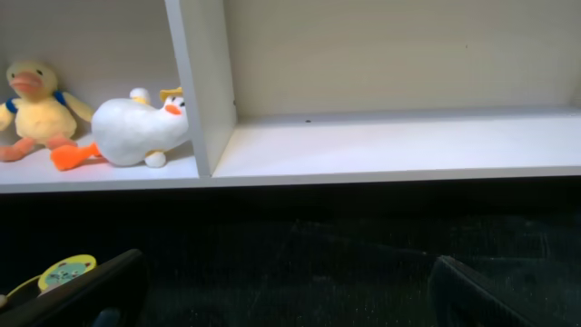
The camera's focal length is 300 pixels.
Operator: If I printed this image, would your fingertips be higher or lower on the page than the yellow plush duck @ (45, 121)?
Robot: lower
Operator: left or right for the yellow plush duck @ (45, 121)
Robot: left
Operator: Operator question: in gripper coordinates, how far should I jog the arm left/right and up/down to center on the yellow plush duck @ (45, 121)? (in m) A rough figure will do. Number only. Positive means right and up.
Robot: [-0.32, -0.06]
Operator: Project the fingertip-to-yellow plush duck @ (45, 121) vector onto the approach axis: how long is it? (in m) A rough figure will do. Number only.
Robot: 0.29
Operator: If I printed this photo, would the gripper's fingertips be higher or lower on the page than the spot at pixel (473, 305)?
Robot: higher
